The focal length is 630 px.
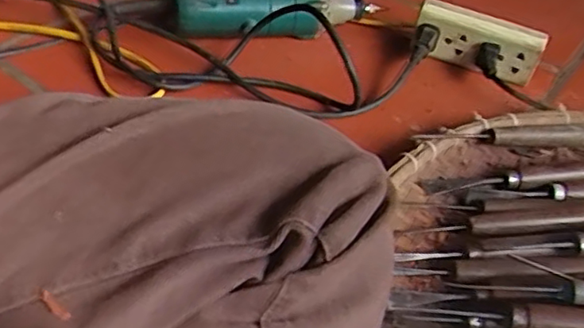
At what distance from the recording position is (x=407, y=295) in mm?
419

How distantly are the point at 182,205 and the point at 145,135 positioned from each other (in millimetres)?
42

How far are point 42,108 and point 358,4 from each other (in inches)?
16.68

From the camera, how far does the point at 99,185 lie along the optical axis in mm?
275

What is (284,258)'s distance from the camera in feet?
0.878

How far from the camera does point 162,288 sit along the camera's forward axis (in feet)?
0.838

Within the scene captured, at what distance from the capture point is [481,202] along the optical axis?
48.6 cm

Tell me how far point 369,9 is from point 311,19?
0.301ft

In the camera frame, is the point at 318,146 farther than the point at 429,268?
No

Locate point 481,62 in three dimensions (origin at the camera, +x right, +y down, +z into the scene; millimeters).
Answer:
(195, -104, 642)

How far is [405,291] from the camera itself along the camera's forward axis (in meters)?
0.421

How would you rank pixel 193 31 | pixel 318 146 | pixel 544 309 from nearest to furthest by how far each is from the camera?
pixel 318 146
pixel 544 309
pixel 193 31

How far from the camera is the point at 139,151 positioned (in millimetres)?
288

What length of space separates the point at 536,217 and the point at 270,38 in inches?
12.63

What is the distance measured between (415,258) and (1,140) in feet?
0.907

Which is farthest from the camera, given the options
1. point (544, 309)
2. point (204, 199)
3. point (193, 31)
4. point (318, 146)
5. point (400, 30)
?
point (400, 30)

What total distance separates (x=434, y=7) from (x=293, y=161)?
400 mm

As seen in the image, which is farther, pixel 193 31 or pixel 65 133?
pixel 193 31

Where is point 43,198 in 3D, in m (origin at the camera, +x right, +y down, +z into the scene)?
(-0.106, 0.015, 0.267)

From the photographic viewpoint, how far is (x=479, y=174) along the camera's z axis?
0.520 m

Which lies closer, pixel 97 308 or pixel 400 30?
pixel 97 308

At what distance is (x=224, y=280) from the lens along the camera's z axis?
26.6 cm

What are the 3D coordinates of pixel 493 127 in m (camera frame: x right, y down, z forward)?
(0.172, -0.031, 0.537)
